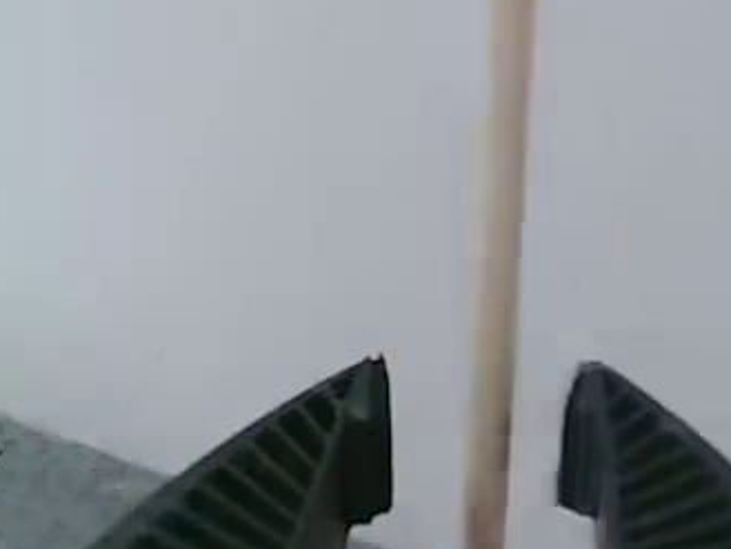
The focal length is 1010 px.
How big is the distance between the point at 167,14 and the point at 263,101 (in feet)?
0.169

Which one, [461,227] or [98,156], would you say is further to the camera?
[98,156]

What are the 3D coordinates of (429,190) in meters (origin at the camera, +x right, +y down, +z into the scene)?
(0.024, -0.031, 0.374)

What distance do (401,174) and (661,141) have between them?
0.101m

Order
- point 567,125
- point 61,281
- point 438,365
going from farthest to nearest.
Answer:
point 61,281 → point 438,365 → point 567,125

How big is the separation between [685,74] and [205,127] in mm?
202

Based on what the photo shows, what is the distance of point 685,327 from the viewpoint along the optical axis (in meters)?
0.348

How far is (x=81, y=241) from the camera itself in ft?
1.612

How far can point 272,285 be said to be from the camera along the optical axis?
44.0 cm

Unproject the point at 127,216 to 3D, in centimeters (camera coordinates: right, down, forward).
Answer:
(-10.8, -2.7, 46.8)

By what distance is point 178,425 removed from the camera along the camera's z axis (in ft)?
1.692

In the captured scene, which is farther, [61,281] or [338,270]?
[61,281]

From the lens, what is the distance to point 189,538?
0.096 meters

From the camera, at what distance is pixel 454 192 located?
37.4cm

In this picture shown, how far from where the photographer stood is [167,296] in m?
0.478

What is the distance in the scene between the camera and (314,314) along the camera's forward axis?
1.422ft

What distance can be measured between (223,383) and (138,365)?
0.051 meters

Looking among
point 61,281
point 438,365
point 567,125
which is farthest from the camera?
point 61,281

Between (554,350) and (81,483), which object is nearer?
(554,350)

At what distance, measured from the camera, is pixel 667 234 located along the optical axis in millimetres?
333

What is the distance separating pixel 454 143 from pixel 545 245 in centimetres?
4.9

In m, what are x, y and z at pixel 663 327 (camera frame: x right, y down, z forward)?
(0.105, 0.019, 0.353)
